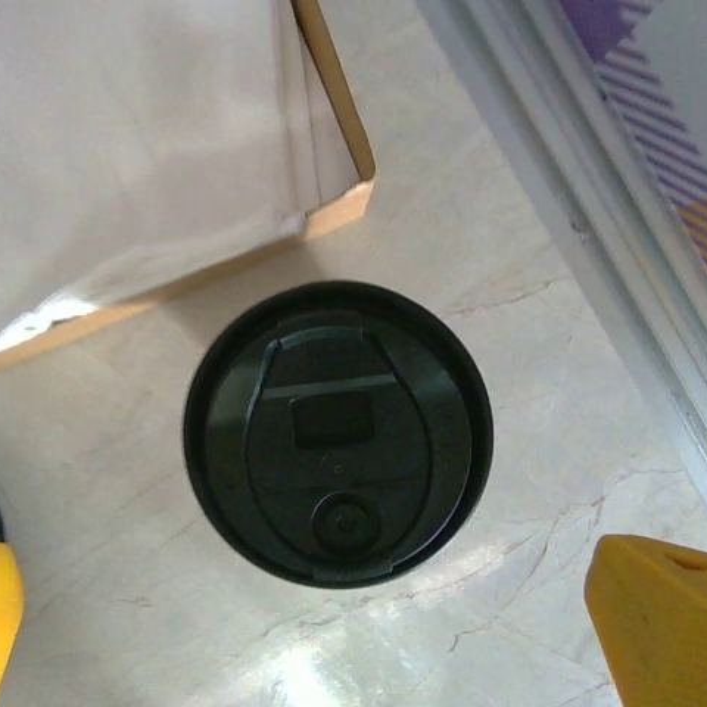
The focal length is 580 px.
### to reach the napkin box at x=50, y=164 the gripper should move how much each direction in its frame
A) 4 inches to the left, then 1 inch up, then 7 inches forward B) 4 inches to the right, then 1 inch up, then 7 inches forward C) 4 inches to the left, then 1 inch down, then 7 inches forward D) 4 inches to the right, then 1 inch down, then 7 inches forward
A) 4 inches to the left, then 1 inch up, then 7 inches forward

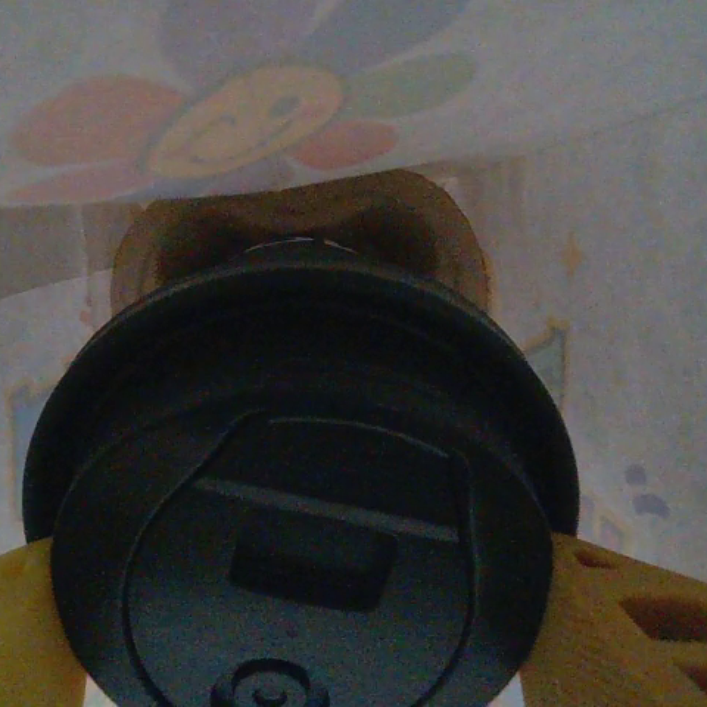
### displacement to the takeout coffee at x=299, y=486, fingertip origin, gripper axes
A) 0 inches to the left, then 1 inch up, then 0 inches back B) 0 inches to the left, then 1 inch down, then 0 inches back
A) 0 inches to the left, then 1 inch up, then 0 inches back

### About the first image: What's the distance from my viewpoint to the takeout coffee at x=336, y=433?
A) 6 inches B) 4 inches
A) 6 inches

